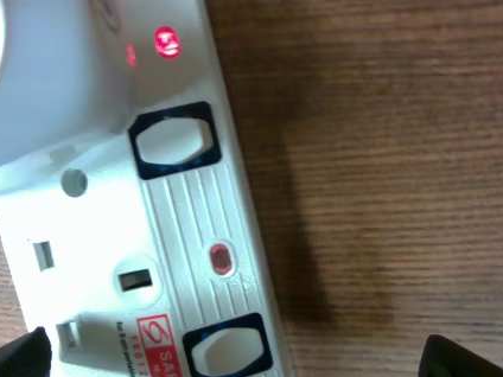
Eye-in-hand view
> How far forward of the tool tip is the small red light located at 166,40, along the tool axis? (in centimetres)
2.8 centimetres
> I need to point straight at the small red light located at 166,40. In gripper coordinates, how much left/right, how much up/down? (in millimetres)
left by 16 millimetres / up by 70 millimetres
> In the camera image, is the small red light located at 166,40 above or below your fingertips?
above
